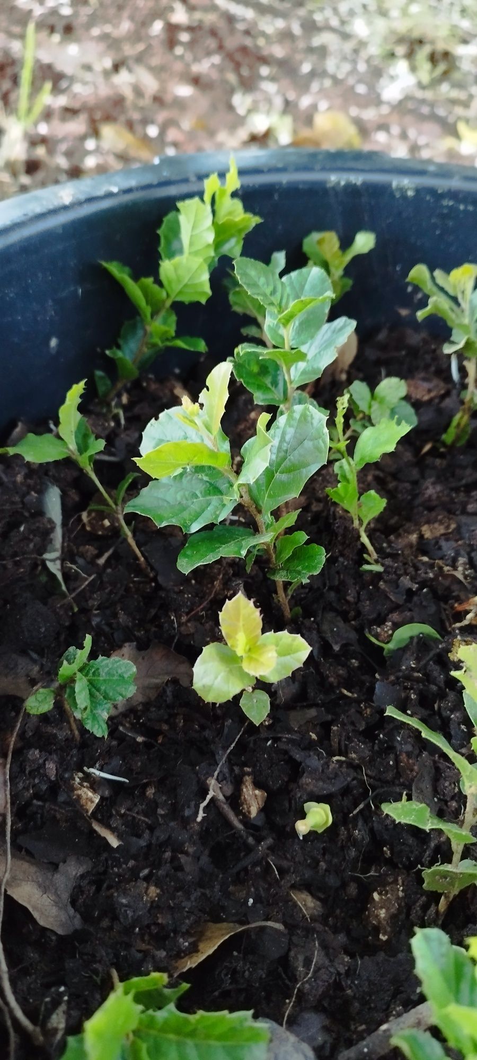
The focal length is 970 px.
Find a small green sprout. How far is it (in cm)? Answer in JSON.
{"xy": [223, 487], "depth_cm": 36.3}
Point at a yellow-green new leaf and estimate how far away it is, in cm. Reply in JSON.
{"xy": [180, 458], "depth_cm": 33.9}
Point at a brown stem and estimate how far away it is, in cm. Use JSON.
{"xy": [267, 549], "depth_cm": 39.2}
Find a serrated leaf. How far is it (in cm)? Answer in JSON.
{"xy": [186, 499], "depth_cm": 36.3}
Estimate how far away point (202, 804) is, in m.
0.38
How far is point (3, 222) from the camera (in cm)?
42.8
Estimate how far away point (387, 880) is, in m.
0.37
